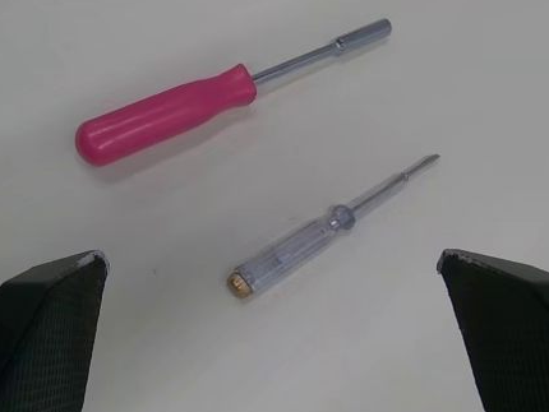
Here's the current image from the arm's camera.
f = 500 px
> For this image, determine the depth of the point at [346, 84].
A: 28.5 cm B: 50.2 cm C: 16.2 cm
A
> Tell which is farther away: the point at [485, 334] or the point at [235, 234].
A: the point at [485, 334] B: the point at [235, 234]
B
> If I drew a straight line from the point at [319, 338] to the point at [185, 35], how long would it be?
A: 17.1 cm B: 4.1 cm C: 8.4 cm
A
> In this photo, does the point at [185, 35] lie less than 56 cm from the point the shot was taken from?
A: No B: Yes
B
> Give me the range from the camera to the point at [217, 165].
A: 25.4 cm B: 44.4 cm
A
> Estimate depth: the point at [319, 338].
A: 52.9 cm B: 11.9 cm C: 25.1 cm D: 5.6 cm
C
